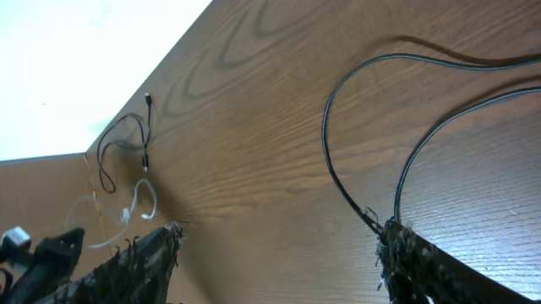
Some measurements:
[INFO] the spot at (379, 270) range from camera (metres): 0.334
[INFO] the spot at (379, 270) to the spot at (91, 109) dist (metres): 0.705
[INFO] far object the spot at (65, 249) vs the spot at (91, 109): spot at (91, 109)
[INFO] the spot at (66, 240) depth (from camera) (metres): 0.544
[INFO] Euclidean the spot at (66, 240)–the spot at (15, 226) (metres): 0.338
